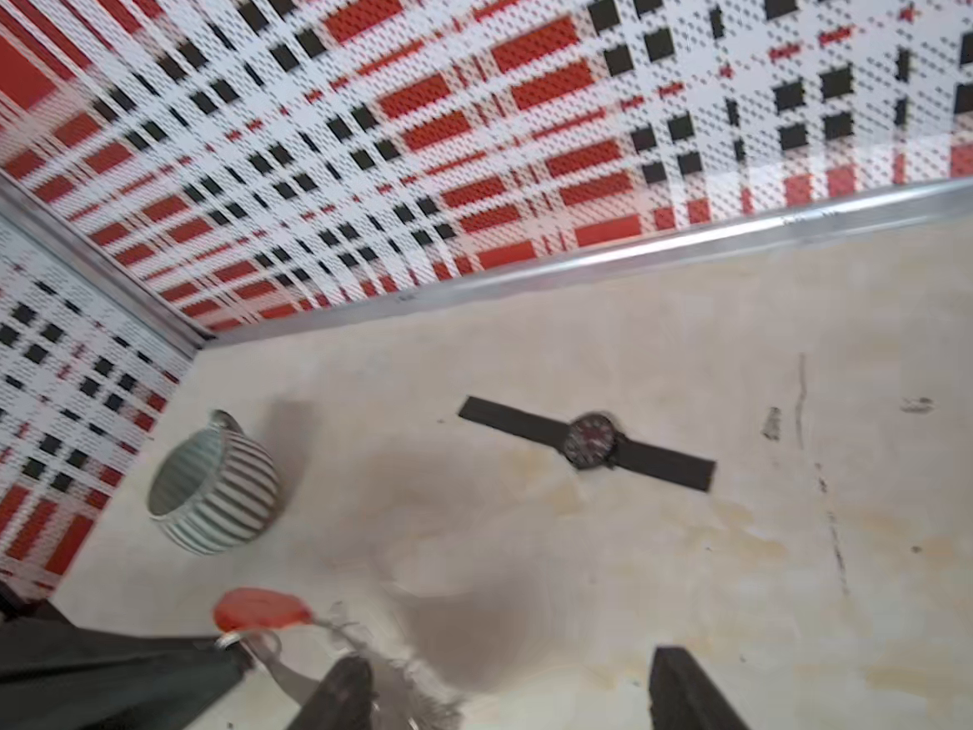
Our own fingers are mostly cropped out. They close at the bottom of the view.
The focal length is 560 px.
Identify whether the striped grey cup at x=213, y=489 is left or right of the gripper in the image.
Left!

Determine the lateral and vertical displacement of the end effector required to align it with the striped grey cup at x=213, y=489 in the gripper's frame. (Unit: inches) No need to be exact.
Move the gripper 10 in to the left and 8 in down.

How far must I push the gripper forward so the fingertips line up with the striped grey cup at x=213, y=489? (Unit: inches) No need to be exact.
That'd be 13 in.

